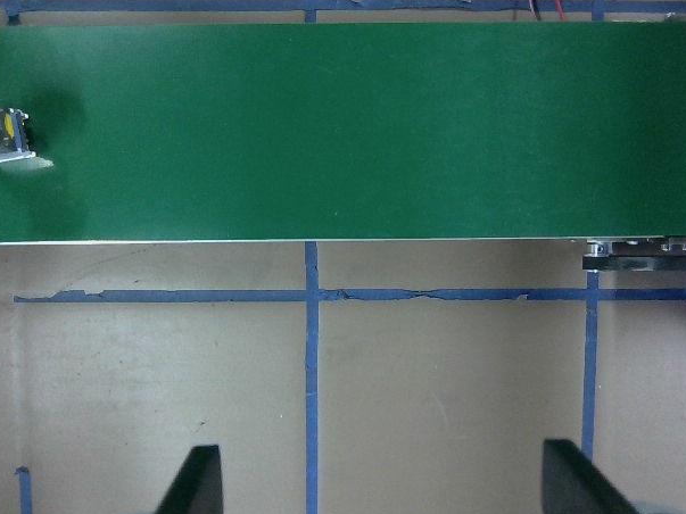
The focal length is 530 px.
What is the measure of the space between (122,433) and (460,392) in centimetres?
29.4

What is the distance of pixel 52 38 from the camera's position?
361 millimetres

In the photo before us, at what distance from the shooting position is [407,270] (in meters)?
0.446

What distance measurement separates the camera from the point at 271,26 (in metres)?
0.362

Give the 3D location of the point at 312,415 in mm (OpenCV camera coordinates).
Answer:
(-27, 137, 453)

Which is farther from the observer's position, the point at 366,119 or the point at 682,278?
the point at 682,278

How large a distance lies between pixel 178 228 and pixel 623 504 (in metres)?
0.316

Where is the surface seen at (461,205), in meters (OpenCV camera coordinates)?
(0.083, -0.036, 0.368)

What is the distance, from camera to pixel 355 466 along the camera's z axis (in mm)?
456

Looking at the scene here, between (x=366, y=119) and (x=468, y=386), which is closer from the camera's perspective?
(x=366, y=119)

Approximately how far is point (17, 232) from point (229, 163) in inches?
6.09

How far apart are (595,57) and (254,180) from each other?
9.95 inches

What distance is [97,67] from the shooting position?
363 mm

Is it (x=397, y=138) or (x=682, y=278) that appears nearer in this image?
(x=397, y=138)

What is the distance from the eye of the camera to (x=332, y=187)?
14.42 inches

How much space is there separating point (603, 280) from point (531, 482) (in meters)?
0.187

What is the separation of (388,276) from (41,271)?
29.4 cm

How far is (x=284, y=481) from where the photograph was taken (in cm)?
45.6

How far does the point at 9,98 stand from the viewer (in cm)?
36.4

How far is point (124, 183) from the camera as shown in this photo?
0.365 meters

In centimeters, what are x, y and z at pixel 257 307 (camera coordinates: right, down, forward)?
(-7.3, 4.3, 44.8)
